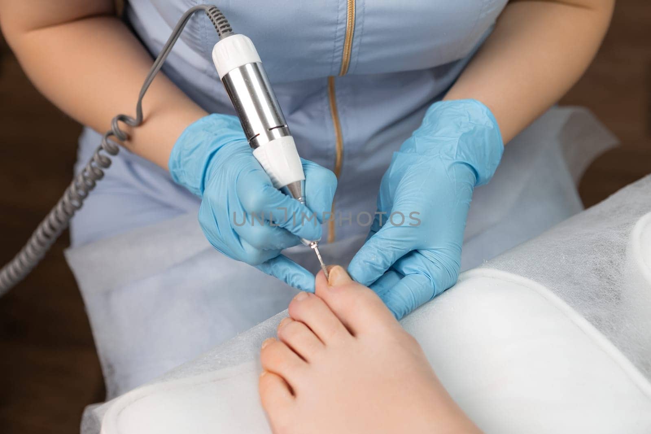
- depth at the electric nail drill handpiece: 22.5 inches
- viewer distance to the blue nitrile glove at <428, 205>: 24.9 inches
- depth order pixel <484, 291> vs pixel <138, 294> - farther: pixel <138, 294>
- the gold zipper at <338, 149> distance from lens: 28.8 inches
